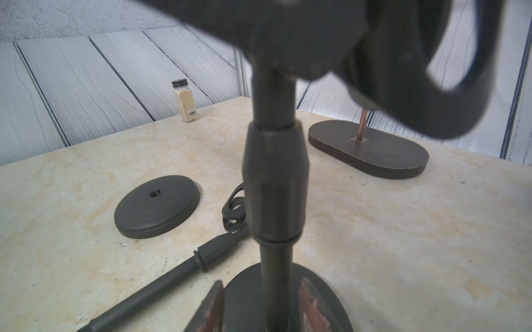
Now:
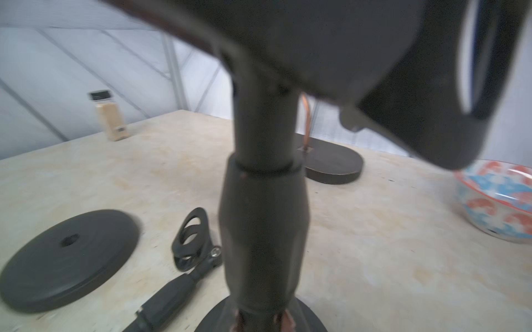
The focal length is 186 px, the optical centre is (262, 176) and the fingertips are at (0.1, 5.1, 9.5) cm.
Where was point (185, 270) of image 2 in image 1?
[230, 230]
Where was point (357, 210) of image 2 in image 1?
[408, 208]
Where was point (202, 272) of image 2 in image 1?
[243, 235]
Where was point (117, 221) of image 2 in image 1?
[185, 185]
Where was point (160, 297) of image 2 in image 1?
[211, 245]
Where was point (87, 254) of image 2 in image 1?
[165, 205]
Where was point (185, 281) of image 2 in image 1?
[229, 238]
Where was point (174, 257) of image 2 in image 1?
[223, 219]
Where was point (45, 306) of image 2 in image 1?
[139, 234]
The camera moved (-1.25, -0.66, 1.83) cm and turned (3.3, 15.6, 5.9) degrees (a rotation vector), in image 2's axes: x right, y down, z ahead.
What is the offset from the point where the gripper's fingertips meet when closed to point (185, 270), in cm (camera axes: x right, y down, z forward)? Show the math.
In image 1: (230, 230)
Lens distortion: small, but non-square pixels can throw off triangulation
Depth ≈ 18.2 cm
Right of the camera ≈ -7.6 cm
Down from the camera ≈ 8.5 cm
Offset = (right, down, depth) - fingertips = (-7.6, 8.5, 18.2) - (0.1, 5.1, 9.5) = (-7.7, 3.4, 8.7) cm
Between the fingers? no
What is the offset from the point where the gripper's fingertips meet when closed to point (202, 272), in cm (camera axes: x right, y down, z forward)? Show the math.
In image 1: (243, 235)
Lens distortion: small, but non-square pixels can throw off triangulation
Depth ≈ 17.6 cm
Right of the camera ≈ -5.7 cm
Down from the camera ≈ 8.4 cm
Offset = (right, down, depth) - fingertips = (-5.7, 8.4, 17.6) - (0.1, 5.1, 9.5) = (-5.8, 3.3, 8.1) cm
Between the fingers? no
